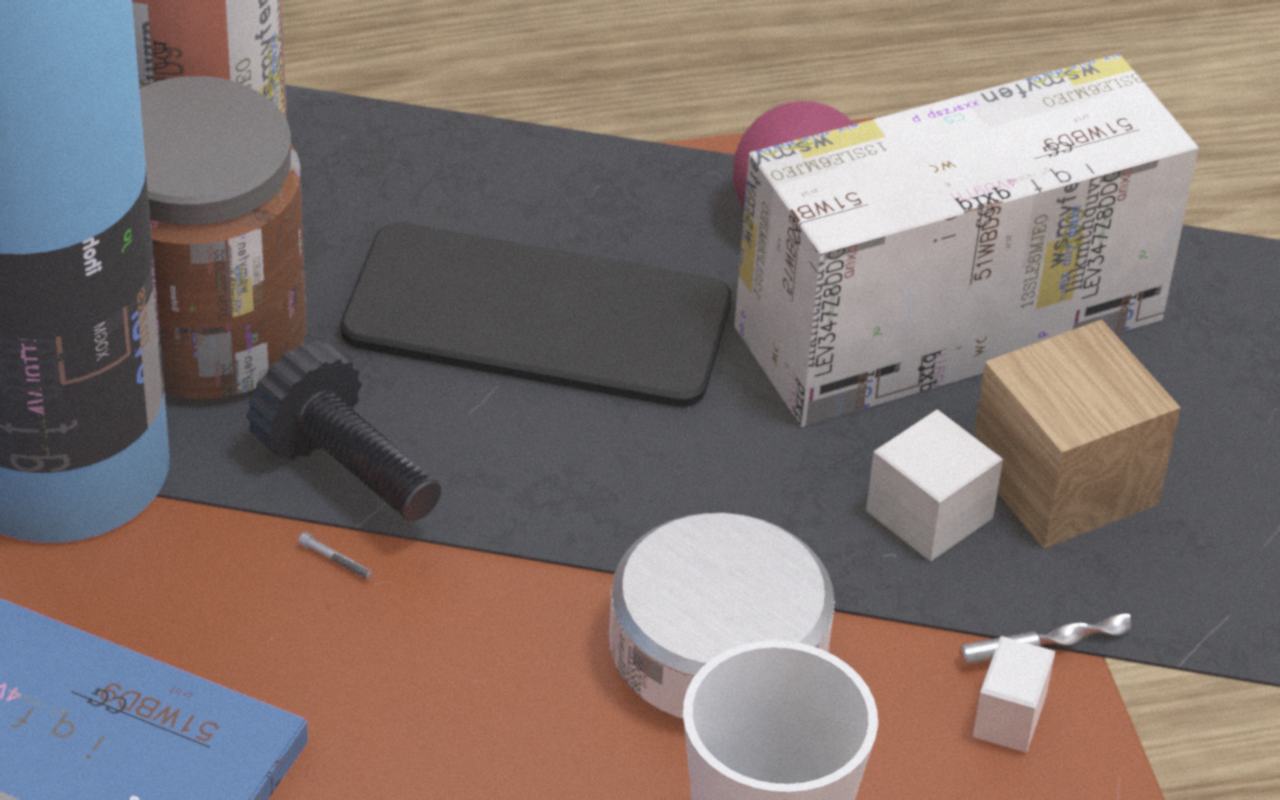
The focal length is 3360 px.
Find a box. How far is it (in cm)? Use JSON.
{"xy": [959, 235], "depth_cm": 134.9}
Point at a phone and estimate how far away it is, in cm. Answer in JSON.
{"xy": [538, 314], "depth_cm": 142.0}
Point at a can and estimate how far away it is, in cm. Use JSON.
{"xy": [711, 600], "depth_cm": 127.5}
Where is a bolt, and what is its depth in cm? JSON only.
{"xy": [333, 555], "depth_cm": 132.7}
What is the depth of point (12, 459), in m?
1.30
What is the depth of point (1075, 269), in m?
1.40
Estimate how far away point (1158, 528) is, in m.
1.36
